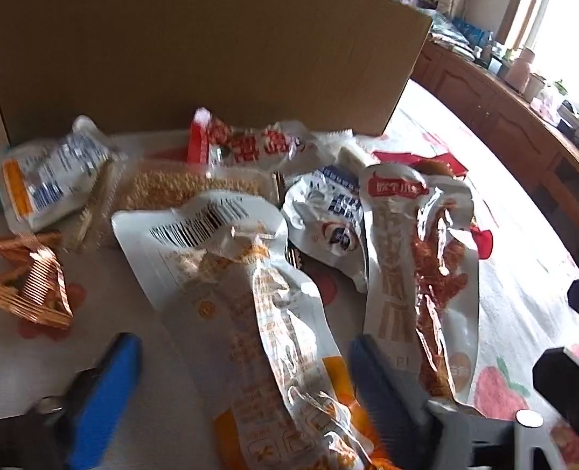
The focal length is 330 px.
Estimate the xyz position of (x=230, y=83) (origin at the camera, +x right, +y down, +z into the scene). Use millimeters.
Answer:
(-40, -110, 220)

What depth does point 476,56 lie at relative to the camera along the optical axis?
4.122ft

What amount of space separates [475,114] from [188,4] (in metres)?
1.398

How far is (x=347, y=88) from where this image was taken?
10.21 inches

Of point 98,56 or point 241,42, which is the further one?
point 241,42

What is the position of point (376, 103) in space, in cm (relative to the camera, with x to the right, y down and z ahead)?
(8.4, -12.2, 28.5)

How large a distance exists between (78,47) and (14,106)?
0.064 m

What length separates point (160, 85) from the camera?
20.0 centimetres

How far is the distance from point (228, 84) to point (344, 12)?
0.331 ft

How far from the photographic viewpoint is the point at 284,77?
0.230 meters

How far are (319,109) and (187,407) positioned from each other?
0.799ft

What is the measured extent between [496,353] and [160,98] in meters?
0.308

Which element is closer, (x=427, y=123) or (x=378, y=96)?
(x=378, y=96)

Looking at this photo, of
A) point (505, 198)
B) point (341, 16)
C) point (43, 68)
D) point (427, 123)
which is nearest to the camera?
point (43, 68)

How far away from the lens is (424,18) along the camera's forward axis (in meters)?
0.213

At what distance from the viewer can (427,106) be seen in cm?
47.9

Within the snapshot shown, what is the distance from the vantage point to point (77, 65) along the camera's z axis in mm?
158

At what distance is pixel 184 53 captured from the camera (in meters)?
0.186

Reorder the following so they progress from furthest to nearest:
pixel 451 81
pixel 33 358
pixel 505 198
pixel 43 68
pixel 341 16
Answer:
pixel 451 81
pixel 505 198
pixel 341 16
pixel 43 68
pixel 33 358

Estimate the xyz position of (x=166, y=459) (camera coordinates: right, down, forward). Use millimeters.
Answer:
(-51, 98, 113)

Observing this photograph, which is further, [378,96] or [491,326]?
[378,96]

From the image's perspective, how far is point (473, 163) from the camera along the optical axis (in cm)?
39.1

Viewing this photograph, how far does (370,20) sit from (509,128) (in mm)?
1187
